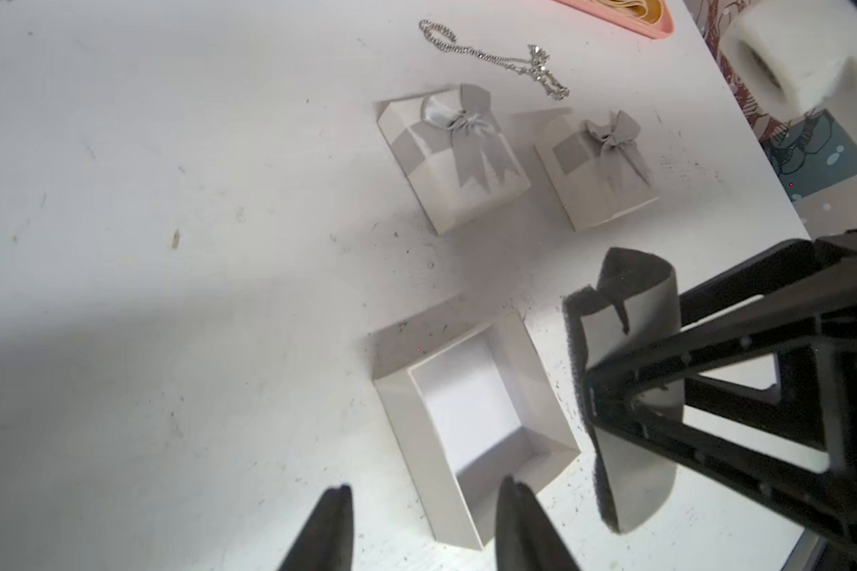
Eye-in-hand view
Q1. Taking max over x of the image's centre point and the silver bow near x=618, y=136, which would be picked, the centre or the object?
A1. the object

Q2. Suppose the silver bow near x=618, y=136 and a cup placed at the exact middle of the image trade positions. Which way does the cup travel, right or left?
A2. right

